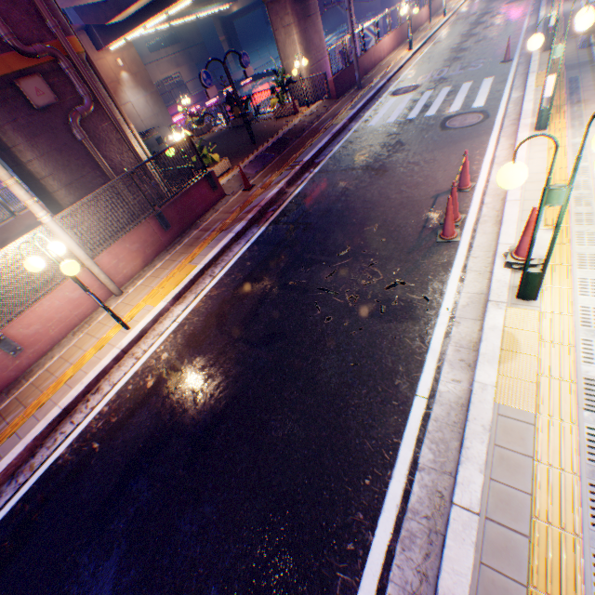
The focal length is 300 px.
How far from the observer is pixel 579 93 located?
8.05 metres

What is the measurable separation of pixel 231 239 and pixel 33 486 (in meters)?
6.29

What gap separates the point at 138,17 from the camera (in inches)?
742

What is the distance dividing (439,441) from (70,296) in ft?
26.8

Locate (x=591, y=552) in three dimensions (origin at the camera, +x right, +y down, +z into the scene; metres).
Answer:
(2.37, 2.06, 2.40)

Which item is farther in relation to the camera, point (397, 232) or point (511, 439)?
point (397, 232)

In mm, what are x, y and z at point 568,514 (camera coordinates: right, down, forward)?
(2352, 1884, 2582)

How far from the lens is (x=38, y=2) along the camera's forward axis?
267 inches

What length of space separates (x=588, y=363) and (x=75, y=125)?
1127cm

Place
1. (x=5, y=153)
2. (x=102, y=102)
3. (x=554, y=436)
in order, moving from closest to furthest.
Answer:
(x=554, y=436), (x=5, y=153), (x=102, y=102)

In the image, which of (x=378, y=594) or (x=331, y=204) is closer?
(x=378, y=594)

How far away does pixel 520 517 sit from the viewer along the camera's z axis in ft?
8.73

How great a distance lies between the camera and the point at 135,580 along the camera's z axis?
134 inches

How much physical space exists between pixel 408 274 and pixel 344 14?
5946 centimetres

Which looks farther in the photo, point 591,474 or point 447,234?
point 447,234

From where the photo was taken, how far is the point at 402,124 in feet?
36.4

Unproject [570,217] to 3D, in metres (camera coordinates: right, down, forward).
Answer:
(4.59, -1.35, 5.01)

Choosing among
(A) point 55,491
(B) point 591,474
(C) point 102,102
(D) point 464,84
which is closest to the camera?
(B) point 591,474

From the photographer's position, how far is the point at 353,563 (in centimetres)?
294

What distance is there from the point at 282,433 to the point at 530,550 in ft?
8.88

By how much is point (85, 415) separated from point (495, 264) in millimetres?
7621

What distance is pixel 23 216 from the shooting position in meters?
14.2

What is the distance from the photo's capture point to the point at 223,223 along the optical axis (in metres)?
9.13
